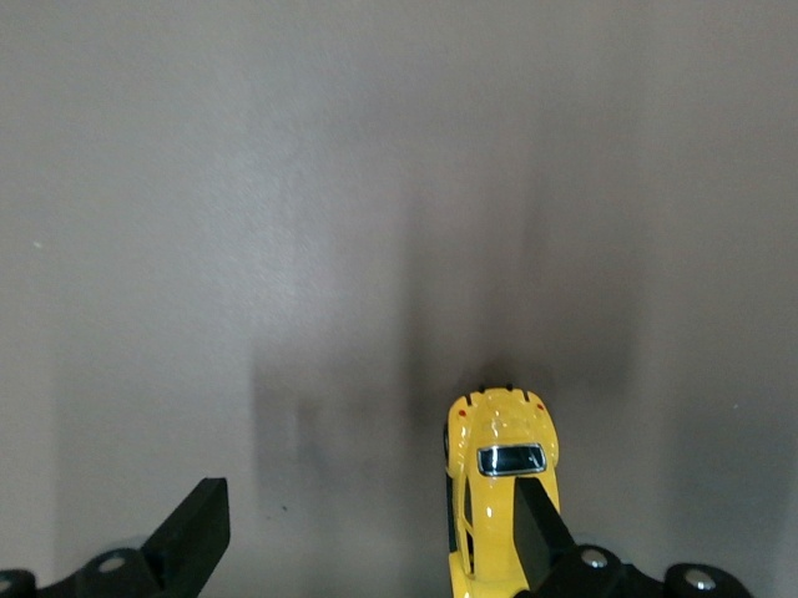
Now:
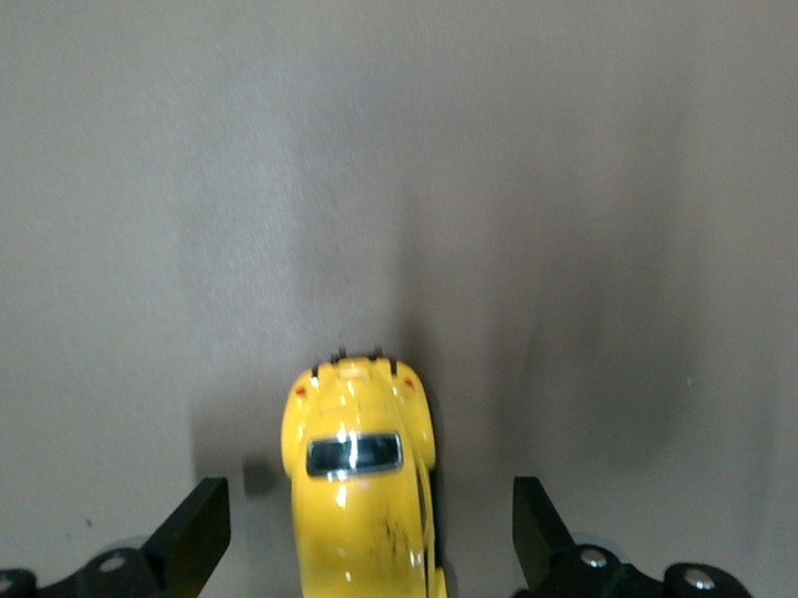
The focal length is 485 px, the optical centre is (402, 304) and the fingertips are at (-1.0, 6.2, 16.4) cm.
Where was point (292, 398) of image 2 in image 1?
[453, 415]
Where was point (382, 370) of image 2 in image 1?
[518, 398]
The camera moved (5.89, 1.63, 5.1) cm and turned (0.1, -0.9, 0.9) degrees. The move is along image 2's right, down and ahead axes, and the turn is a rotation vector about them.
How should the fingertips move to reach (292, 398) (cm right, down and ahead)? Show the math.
Match in image 1: (453, 415)
Lens distortion: small
Corrected for the turn = (453, 415) rotated by (-0.1, 0.9, -0.9) degrees = (462, 415)
Disparity in x = 462 - 292 = 170 px
Pixels from centre = 462 - 402 = 60 px
Depth = (focal length · move right - pixels from centre · move ahead) / disparity = (485 · 5.89 - 60 · 5.1) / 170 = (2856.65 - 306) / 170 = 2550.65 / 170 = 15.0 cm
Right of the camera = (x - centre x) · depth / focal length = (292 - 402) · 15.0 / 485 = -3.4 cm
Down from the camera = (y - centre y) · depth / focal length = (398 - 304) · 15.0 / 485 = 2.9 cm
From the fingertips = (right, down, depth) - fingertips = (-3.4, 2.9, 15.0) - (-1.0, 6.2, 16.4) = (-2.4, -3.3, -1.4) cm
If I closed now, would that point be between the fingertips? no
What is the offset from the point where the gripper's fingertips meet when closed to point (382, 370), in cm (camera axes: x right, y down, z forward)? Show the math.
Match in image 1: (518, 398)
Lens distortion: small
Corrected for the turn = (518, 398) rotated by (-0.1, 0.9, -0.9) degrees = (528, 397)
Disparity in x = 528 - 382 = 146 px
Pixels from centre = 528 - 402 = 126 px
Depth = (focal length · move right - pixels from centre · move ahead) / disparity = (485 · 5.89 - 126 · 5.1) / 146 = (2856.65 - 642.6) / 146 = 2214.05 / 146 = 15.2 cm
Right of the camera = (x - centre x) · depth / focal length = (382 - 402) · 15.2 / 485 = -0.6 cm
Down from the camera = (y - centre y) · depth / focal length = (370 - 304) · 15.2 / 485 = 2.1 cm
From the fingertips = (right, down, depth) - fingertips = (-0.6, 2.1, 15.2) - (-1.0, 6.2, 16.4) = (0.4, -4.1, -1.2) cm
If I closed now, would that point be between the fingertips? no
